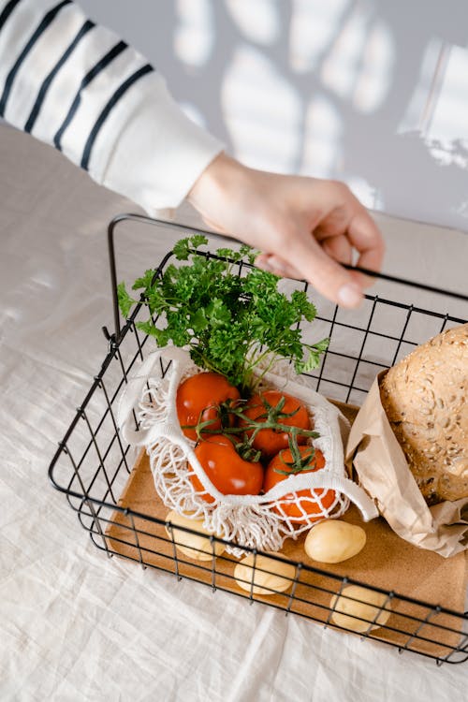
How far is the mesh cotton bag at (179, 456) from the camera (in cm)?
61.5
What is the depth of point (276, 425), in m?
0.648
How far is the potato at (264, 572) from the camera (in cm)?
58.7
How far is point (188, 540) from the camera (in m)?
0.606
